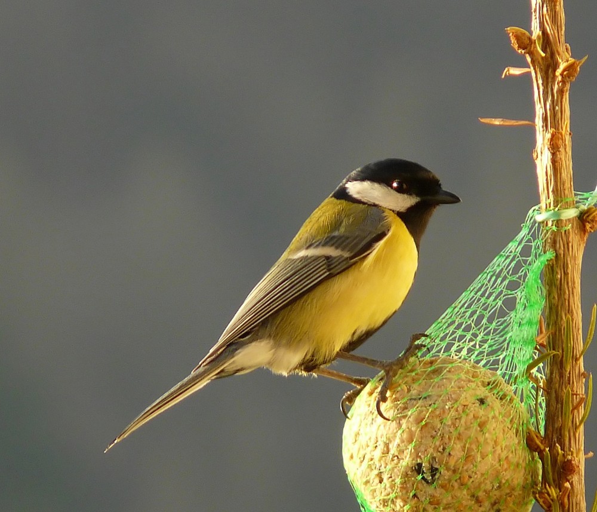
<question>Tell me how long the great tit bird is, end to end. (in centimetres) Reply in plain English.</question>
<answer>That's around 12.8cm.</answer>
